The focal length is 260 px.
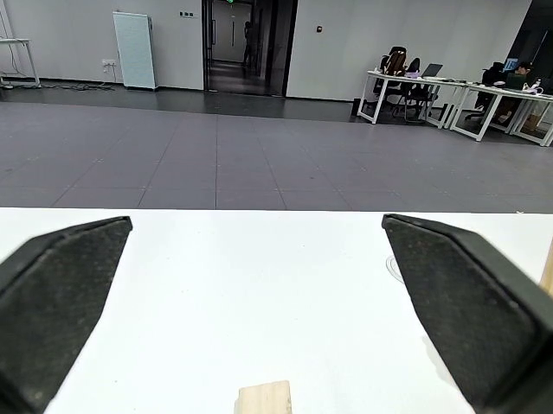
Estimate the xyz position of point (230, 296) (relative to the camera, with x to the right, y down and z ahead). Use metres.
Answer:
(-0.050, 0.096, 0.278)

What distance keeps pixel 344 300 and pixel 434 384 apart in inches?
4.01

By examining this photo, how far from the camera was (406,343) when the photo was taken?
0.817 ft

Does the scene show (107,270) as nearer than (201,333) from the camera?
Yes

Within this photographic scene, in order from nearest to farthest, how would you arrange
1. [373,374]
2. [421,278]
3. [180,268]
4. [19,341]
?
1. [19,341]
2. [421,278]
3. [373,374]
4. [180,268]

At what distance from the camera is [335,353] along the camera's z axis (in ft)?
0.76

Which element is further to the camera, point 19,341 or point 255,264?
point 255,264

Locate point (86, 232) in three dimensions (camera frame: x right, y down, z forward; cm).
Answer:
(-5.5, 0.7, 7.4)

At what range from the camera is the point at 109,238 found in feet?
0.28

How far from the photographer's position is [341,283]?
312 mm

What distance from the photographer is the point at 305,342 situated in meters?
0.24

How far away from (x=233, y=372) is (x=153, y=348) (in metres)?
0.07

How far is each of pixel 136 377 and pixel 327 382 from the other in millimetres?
151

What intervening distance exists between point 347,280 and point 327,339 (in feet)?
0.29

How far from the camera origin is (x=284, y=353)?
227mm

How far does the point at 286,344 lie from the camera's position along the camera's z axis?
0.24 metres

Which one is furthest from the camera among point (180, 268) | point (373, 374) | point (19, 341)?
point (180, 268)

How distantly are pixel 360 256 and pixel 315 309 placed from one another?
120mm

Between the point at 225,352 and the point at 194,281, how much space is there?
9.4 centimetres

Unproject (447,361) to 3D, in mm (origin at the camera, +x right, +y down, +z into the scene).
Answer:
(44, 39, 66)

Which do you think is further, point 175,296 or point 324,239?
point 324,239

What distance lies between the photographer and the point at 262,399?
7.60 inches

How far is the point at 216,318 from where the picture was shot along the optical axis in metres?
0.25
